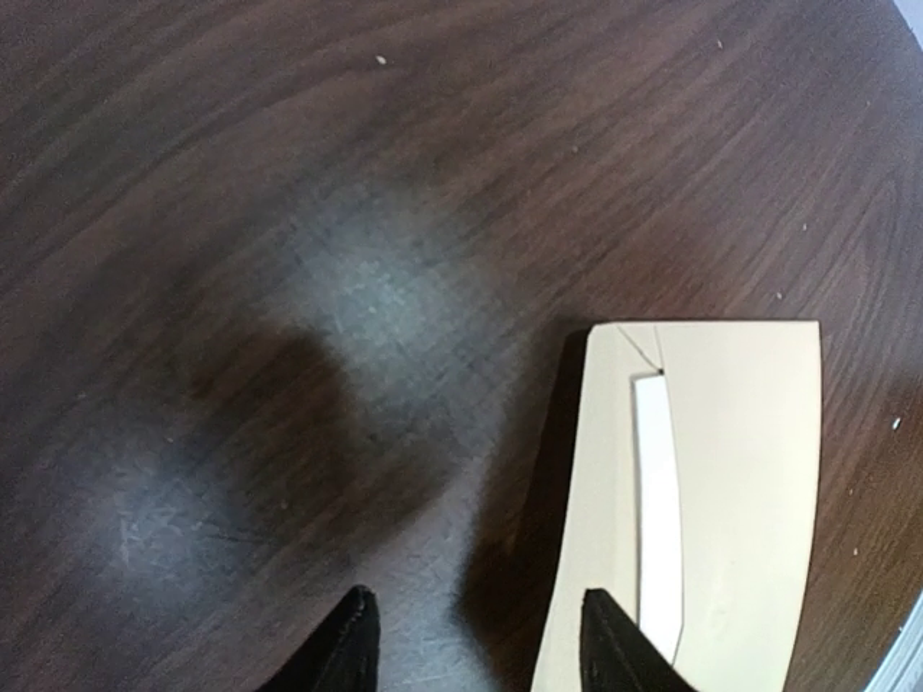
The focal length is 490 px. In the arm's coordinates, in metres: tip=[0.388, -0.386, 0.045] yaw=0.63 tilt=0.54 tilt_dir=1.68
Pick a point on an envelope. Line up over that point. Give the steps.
Envelope: at (723, 395)
Going straight down, the gripper lands at: (441, 553)
Offset right in the image ~ 0.101 m
Offset up in the image ~ 0.044 m
Image right, in the arm's axes = (cos(yaw), sin(yaw)) = (cos(0.63), sin(0.63)) = (0.808, 0.589)
Image up, in the arm's axes = (-sin(yaw), cos(yaw)) = (-0.589, 0.808)
Move = offset right * image right + offset up * image up = 0.101 * (0.808, 0.589) + 0.044 * (-0.589, 0.808) = (0.056, 0.095) m
New position = tip + move = (0.388, -0.386) + (0.056, 0.095) = (0.444, -0.291) m
Length of the move = sqrt(0.056**2 + 0.095**2) = 0.110 m
Lined up already (within 0.02 m)? 0.110 >= 0.02, so no
